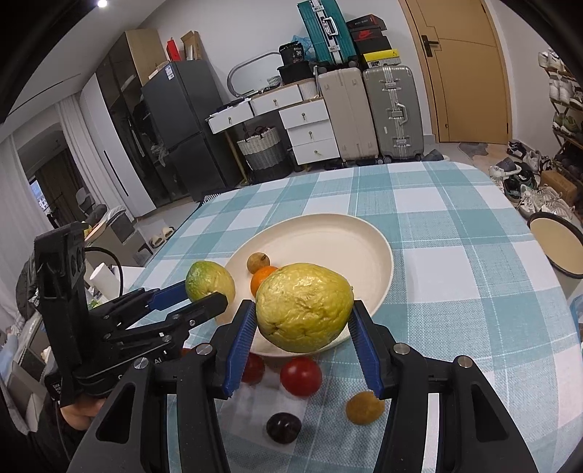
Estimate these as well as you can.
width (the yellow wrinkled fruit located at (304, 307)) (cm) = 4.5
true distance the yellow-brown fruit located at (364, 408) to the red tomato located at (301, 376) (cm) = 5.0
